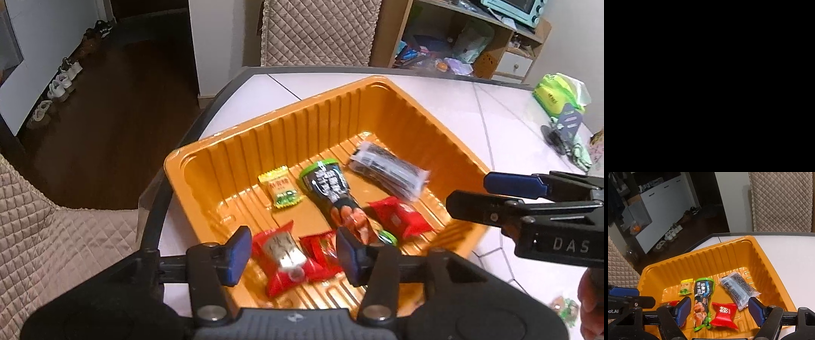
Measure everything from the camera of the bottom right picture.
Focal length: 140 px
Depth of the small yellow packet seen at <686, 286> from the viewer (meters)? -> 0.316
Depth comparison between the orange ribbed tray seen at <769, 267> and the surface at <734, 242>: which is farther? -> surface at <734, 242>
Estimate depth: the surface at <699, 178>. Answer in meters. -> 2.647
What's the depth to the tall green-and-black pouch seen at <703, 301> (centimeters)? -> 25.6
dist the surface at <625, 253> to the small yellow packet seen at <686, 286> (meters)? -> 2.137
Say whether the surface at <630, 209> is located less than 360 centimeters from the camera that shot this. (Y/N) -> Y
